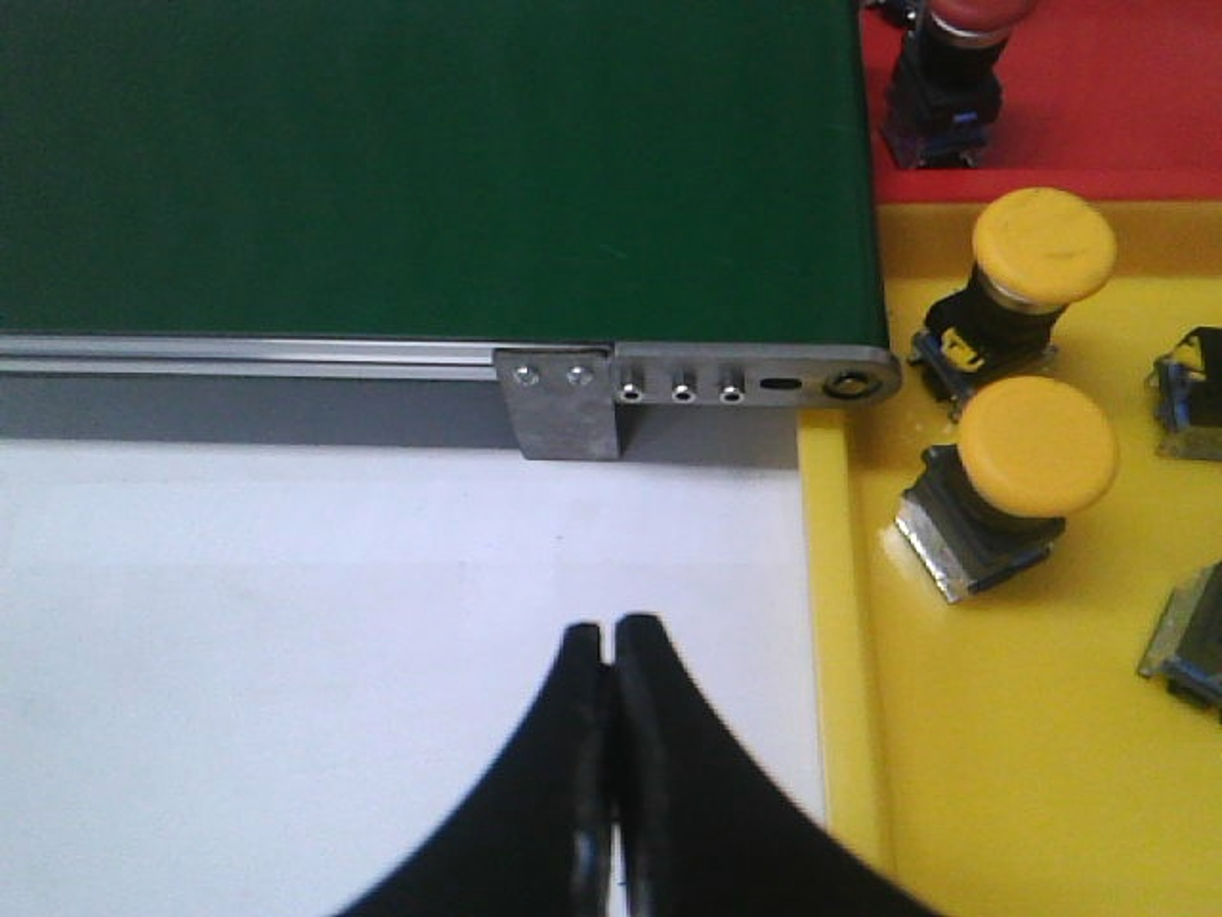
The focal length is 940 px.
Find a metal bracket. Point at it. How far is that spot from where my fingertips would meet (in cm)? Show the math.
Where the fingertips would meet: pixel (629, 694), depth ≈ 11.7 cm
Metal bracket: pixel (558, 390), depth ≈ 28.1 cm
Forward = object depth - fingertip depth = 28.1 - 11.7 = 16.4 cm
Right of the fingertips ≈ -1.7 cm
Down from the fingertips ≈ -4.6 cm
Total distance = sqrt(forward^2 + right^2 + down^2) = sqrt(16.4^2 + (-1.7)^2 + (-4.6)^2) = 17.1 cm
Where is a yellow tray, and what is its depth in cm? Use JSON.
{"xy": [1012, 774], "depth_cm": 27.3}
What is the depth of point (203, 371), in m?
0.283
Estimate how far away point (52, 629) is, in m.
0.309
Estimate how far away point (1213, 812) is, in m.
0.266
